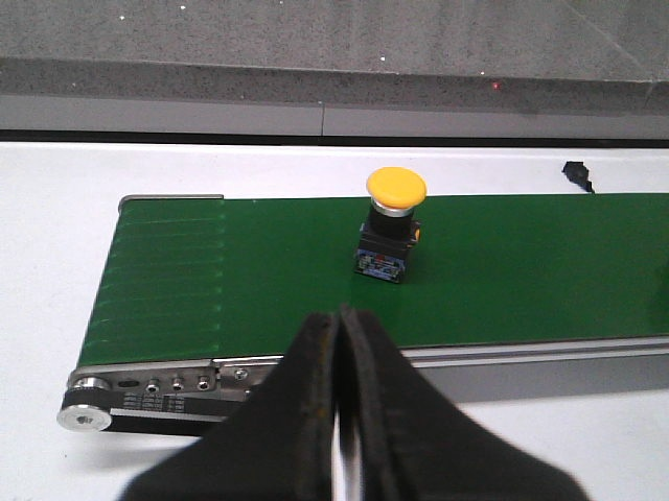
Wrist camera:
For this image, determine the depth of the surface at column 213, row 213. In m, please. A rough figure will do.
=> 0.40 m.
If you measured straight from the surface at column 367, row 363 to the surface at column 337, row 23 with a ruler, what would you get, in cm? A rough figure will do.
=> 61 cm.
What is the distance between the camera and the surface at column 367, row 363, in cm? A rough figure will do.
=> 9 cm.
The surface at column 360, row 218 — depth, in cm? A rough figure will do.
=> 41 cm.
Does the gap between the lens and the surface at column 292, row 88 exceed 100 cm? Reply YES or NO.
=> NO.
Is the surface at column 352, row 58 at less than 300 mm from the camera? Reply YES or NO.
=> NO.
